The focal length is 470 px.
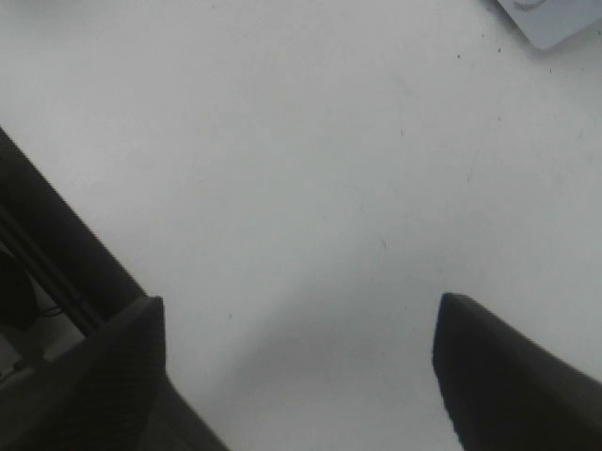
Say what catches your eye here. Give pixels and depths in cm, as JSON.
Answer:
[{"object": "microwave", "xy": [554, 19], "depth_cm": 31.1}]

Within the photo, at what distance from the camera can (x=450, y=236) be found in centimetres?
33.7

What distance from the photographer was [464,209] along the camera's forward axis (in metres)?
0.34

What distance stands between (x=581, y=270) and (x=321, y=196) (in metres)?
0.21

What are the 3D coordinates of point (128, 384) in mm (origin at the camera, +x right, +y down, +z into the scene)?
(-35, 36, 95)

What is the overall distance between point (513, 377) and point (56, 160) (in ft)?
0.95

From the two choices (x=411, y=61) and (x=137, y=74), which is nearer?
(x=137, y=74)

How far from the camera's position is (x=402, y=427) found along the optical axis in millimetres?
315

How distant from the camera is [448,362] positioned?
113mm

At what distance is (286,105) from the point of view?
32.4 cm

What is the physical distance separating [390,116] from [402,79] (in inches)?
1.15

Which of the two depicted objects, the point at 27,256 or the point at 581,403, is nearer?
the point at 581,403

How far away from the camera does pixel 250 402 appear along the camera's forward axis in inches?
11.76

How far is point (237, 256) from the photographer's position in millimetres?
308

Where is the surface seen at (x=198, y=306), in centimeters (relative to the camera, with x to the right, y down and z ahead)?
(-6.5, 6.4, 30.0)

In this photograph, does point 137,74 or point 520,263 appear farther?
point 520,263

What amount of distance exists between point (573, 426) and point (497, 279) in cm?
29.2

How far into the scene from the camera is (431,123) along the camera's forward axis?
34.3 cm
